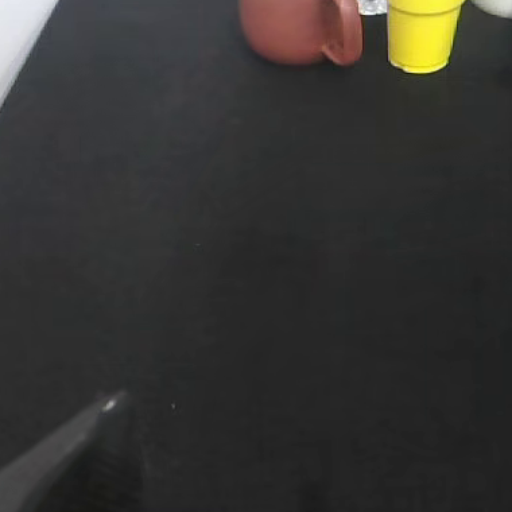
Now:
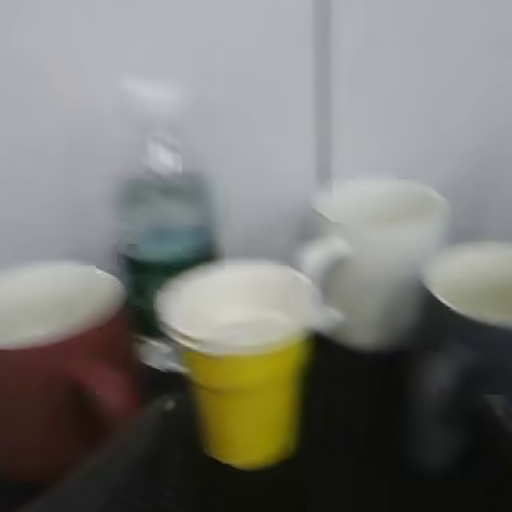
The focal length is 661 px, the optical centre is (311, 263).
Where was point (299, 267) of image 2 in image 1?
out of view
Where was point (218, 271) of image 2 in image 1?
out of view
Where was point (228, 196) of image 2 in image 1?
out of view
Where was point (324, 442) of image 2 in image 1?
[465, 63]
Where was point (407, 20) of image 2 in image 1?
out of view
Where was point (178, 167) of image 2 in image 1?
out of view
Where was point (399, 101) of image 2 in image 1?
out of view
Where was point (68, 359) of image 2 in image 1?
out of view
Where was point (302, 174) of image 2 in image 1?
out of view
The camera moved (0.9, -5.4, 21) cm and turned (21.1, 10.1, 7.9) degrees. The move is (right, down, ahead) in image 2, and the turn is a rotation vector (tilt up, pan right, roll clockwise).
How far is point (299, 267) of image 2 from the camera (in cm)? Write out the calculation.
Match in image 1: out of view, so can't triangulate
Estimated depth ≈ 37.9 cm
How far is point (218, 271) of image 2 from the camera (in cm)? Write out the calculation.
Match in image 1: out of view, so can't triangulate
Estimated depth ≈ 34.7 cm
